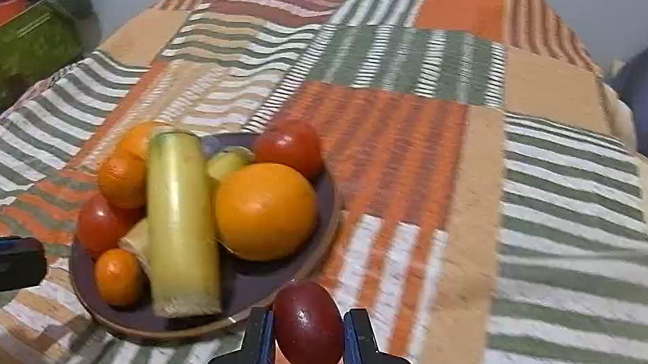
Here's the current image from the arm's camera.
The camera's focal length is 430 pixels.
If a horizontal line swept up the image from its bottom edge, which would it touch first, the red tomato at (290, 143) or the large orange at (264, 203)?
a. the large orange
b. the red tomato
a
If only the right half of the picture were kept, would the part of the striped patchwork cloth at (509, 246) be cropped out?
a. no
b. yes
a
